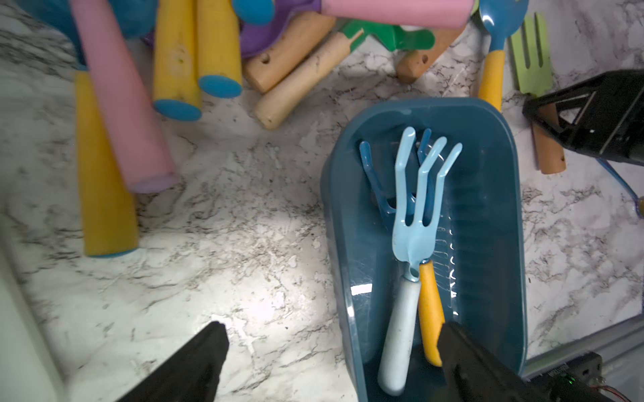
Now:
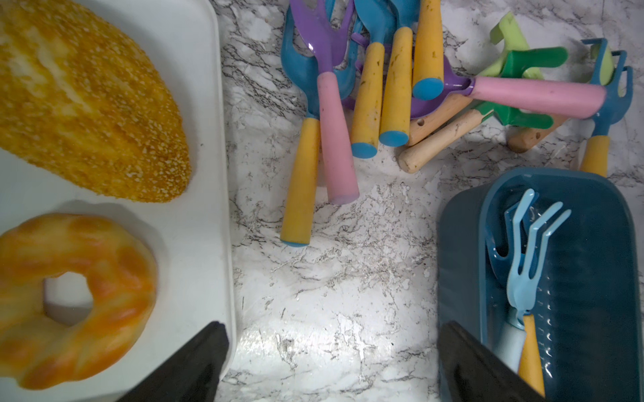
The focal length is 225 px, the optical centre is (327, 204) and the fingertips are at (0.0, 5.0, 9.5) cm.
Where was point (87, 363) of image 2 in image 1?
out of view
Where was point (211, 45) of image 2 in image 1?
out of view
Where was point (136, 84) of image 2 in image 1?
out of view
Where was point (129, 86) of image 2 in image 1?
out of view
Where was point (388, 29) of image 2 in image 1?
out of view
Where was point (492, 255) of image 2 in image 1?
[383, 209]
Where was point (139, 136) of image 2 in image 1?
out of view
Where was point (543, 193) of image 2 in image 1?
[434, 129]
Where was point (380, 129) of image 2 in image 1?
[196, 75]
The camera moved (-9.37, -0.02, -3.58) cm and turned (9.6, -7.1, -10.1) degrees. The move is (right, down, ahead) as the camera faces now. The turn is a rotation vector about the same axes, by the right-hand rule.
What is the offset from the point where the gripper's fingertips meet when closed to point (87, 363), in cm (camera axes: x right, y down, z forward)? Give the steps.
Match in image 1: out of view, so can't triangulate
Depth ≈ 14.4 cm
Right of the camera ≈ -15.5 cm
Down from the camera ≈ 9.5 cm
Offset = (right, down, depth) - fingertips = (-15.5, 9.5, 14.4) - (0.0, 5.0, 9.5) = (-15.5, 4.5, 4.9) cm
Between the fingers? no
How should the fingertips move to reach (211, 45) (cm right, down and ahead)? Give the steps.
Match in image 1: out of view, so can't triangulate
Depth ≈ 19.4 cm
Right of the camera ≈ -10.1 cm
Down from the camera ≈ -12.9 cm
Offset = (right, down, depth) - fingertips = (-10.1, -12.9, 19.4) - (0.0, 5.0, 9.5) = (-10.1, -17.9, 9.9) cm
Between the fingers? no
